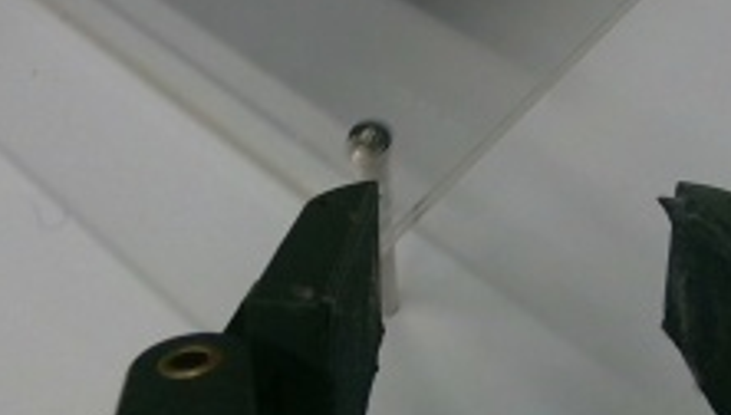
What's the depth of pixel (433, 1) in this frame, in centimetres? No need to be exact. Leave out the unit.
23
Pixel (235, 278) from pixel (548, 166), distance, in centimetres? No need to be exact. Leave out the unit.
9
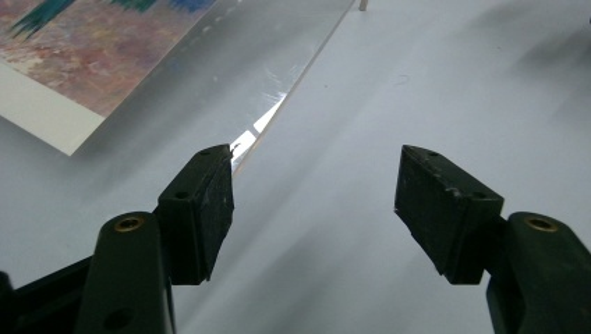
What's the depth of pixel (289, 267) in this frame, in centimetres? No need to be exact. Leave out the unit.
13
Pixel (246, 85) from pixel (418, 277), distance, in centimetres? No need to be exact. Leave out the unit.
15
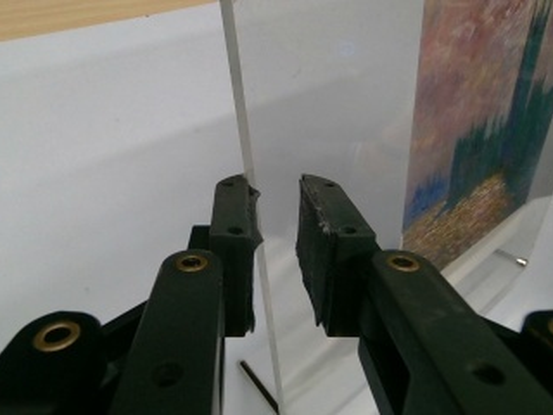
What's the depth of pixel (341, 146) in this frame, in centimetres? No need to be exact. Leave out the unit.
13
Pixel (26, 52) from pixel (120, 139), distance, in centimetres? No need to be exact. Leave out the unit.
11
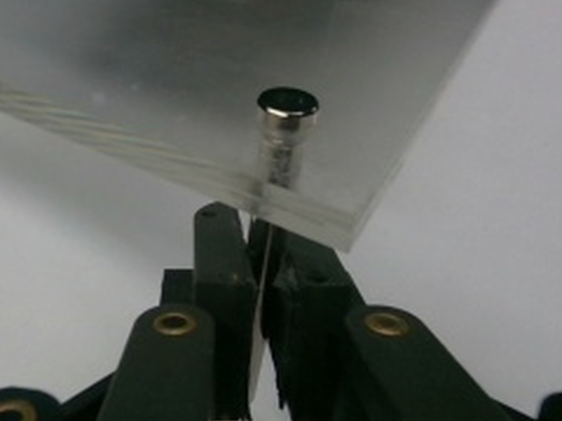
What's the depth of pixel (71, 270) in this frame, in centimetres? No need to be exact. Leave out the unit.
16
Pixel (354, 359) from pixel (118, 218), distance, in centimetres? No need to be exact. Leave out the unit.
12
